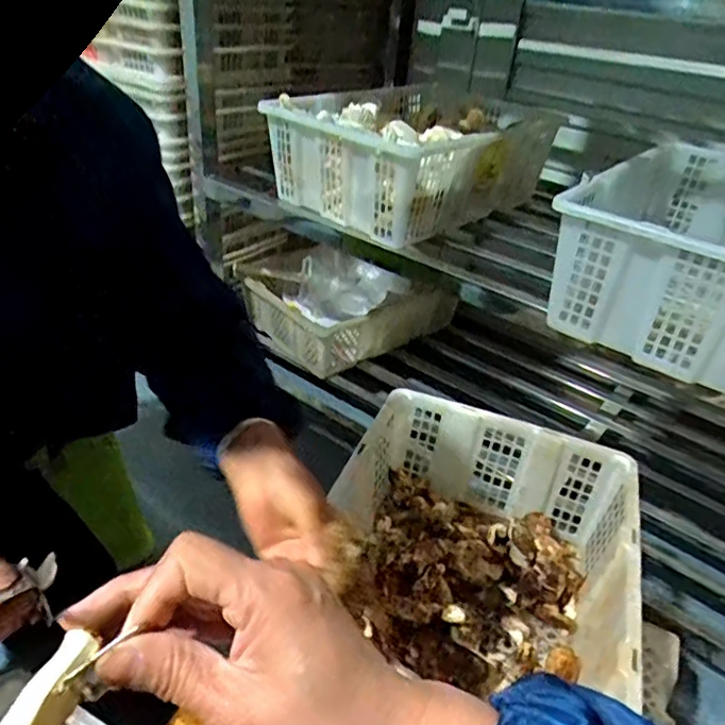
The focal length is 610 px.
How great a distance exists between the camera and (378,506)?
0.884 metres

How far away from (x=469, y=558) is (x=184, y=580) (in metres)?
0.604

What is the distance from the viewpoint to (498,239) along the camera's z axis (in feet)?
3.645

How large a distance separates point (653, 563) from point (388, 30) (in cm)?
135.5

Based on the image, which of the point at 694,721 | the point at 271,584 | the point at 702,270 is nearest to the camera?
the point at 271,584

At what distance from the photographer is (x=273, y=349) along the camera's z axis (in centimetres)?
146.3

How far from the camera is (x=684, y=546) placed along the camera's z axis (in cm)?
110.0

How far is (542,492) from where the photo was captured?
88.3 cm

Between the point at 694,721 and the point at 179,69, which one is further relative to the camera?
the point at 179,69

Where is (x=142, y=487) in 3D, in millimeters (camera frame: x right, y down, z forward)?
(-399, 227, 1106)

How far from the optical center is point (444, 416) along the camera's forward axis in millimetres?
884

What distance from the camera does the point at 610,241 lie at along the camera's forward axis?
26.52 inches

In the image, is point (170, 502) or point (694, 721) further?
point (170, 502)

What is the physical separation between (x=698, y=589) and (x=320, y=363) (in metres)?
0.814

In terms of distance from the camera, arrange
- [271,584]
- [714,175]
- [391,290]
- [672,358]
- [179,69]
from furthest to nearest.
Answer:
[391,290] > [179,69] > [714,175] > [672,358] > [271,584]

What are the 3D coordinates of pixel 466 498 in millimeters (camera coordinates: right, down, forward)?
(159, 208, 933)

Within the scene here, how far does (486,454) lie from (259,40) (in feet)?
3.187

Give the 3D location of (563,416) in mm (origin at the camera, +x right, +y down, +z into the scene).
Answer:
(457, 122, 1379)

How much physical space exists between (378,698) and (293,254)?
1352mm

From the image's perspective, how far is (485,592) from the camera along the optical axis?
29.06 inches

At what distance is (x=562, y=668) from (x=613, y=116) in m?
1.111

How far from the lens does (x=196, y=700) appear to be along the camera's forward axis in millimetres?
242

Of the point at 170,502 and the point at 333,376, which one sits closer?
the point at 170,502
